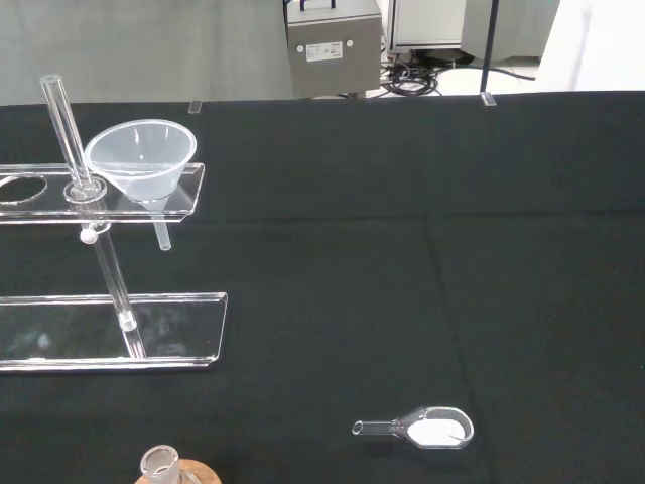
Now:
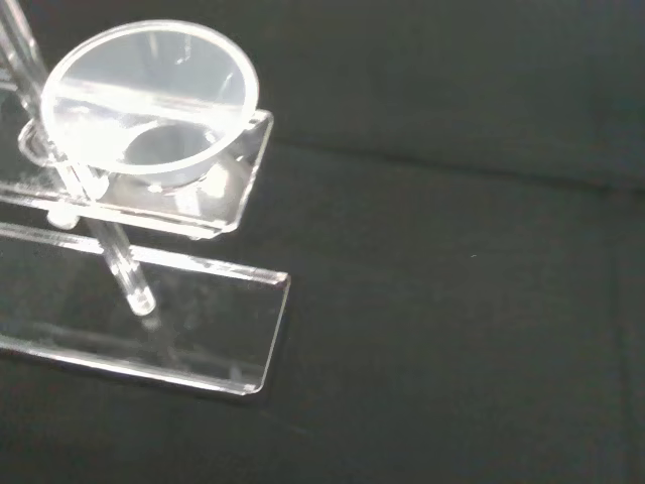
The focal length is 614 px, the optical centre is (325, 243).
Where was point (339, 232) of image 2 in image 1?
[257, 265]
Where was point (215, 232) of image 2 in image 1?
[180, 217]
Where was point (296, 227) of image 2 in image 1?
[227, 267]
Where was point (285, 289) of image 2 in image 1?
[225, 302]
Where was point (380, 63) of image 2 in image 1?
[269, 167]
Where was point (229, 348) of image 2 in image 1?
[192, 341]
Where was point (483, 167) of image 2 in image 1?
[347, 216]
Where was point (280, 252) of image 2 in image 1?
[218, 283]
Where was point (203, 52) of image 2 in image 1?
[161, 133]
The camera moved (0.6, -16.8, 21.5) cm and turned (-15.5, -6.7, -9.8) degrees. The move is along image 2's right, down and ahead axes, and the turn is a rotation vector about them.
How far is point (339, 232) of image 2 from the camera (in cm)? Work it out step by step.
Match in image 1: (257, 265)
Lens distortion: small
Corrected for the turn = (257, 265) rotated by (15.5, 6.7, 9.8) degrees = (340, 91)
Shift in y = 91 − 232 = -141 px
Pixels from centre = 91 − 243 = -152 px
Depth = (focal length × move down − pixels from centre × move ahead) ÷ shift = (614 × (-16.8) − (-152) × 21.5) ÷ (-141) = (-10315.2 − (-3268)) ÷ (-141) = -7047.2 ÷ (-141) = 50.0 cm
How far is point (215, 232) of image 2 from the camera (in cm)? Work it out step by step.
Match in image 1: (180, 217)
Lens distortion: small
Corrected for the turn = (180, 217) rotated by (15.5, 6.7, 9.8) degrees = (270, 28)
Shift in y = 28 − 232 = -204 px
Pixels from centre = 28 − 243 = -215 px
Depth = (focal length × move down − pixels from centre × move ahead) ÷ shift = (614 × (-16.8) − (-215) × 21.5) ÷ (-204) = (-10315.2 − (-4622.5)) ÷ (-204) = -5692.7 ÷ (-204) = 27.9 cm
